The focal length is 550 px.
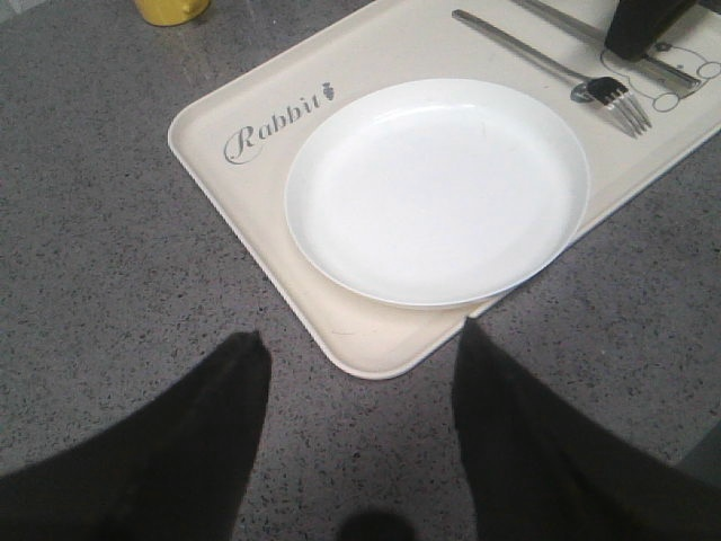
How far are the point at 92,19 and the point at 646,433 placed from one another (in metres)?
0.565

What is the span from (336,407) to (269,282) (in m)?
0.091

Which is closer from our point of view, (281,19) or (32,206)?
(32,206)

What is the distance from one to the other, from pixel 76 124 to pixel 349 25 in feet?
0.781

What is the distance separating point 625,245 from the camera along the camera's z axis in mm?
329

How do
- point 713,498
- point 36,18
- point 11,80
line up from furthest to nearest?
point 36,18 > point 11,80 > point 713,498

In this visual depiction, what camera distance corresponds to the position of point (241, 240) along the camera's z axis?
349 millimetres

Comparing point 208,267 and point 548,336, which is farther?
point 208,267

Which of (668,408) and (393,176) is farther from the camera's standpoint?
(393,176)

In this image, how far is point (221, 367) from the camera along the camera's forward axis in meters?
0.100

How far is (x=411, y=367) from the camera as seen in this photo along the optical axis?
30.2cm

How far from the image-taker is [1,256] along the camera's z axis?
38.4cm

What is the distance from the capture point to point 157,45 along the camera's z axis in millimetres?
497

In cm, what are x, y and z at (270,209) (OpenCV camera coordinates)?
(-6.2, -2.5, 37.5)

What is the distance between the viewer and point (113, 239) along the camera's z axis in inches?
14.94

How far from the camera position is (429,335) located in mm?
311

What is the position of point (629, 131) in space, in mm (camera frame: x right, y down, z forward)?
(180, -77, 374)

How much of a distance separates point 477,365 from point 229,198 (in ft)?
0.989

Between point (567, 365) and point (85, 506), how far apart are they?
0.896 feet

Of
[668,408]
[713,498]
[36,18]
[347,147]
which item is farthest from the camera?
[36,18]

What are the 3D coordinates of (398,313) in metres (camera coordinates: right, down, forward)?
(0.021, 0.040, 0.320)

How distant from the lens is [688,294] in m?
0.308

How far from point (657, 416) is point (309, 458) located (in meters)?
0.175
